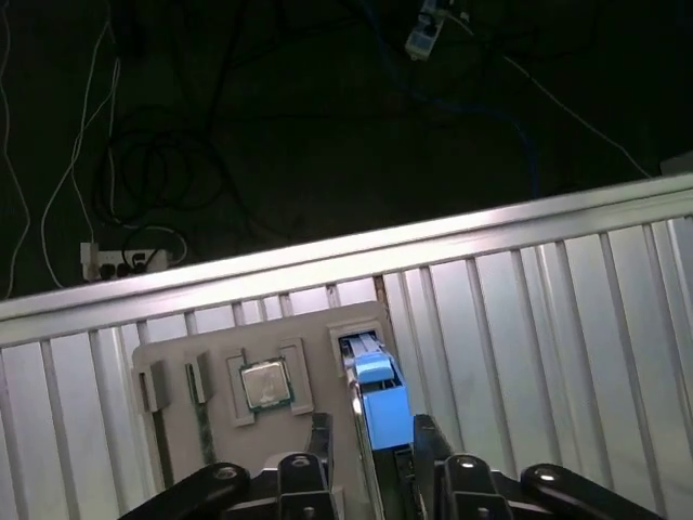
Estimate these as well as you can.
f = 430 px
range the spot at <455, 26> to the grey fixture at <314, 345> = 119.2 cm.
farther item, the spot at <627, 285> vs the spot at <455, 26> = The spot at <455, 26>.
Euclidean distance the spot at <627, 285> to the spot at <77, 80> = 137.5 cm.
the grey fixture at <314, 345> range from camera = 34.2 cm.
